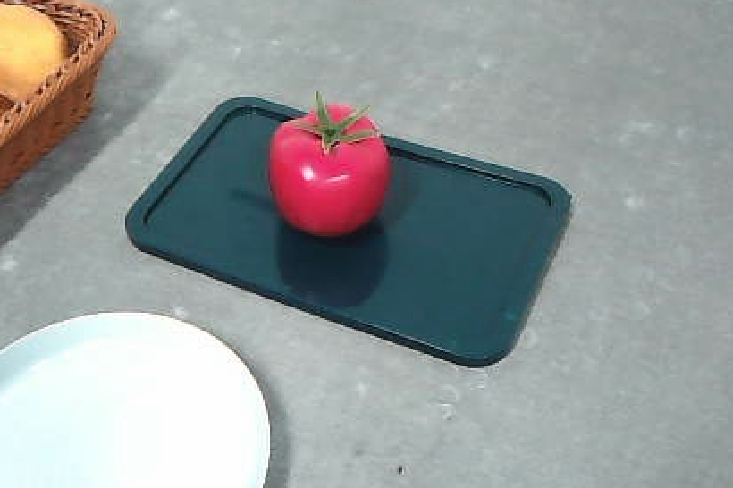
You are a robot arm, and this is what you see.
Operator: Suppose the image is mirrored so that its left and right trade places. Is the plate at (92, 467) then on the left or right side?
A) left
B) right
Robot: B
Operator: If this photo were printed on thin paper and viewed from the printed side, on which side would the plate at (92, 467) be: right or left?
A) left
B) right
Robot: A
